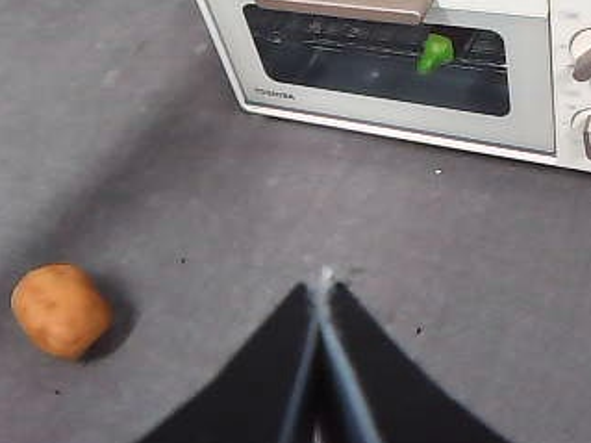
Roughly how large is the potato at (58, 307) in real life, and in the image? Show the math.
Real size ≈ 7.9 cm
Edge pixels: (25, 274), (94, 342)
Size in the image = sqrt((94 - 25)^2 + (342 - 274)^2) = 97 px
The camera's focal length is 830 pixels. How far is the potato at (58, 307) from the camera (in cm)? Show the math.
Depth = focal length * real size / size in the image = 830 * 7.9 / 97 = 67.6 cm
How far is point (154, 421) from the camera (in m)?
0.610
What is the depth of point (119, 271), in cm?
71.2
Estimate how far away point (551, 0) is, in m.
0.544
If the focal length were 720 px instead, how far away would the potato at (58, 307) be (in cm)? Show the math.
Depth = focal length * real size / size in the image = 720 * 7.9 / 97 = 58.6 cm
